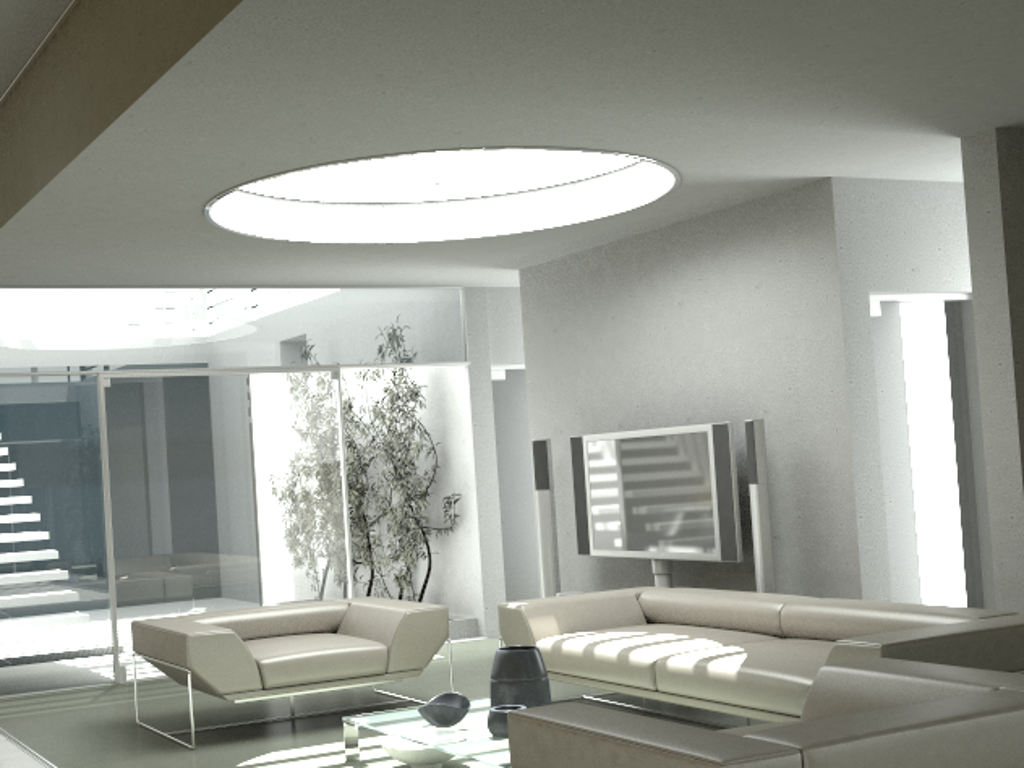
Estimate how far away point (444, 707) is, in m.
6.14
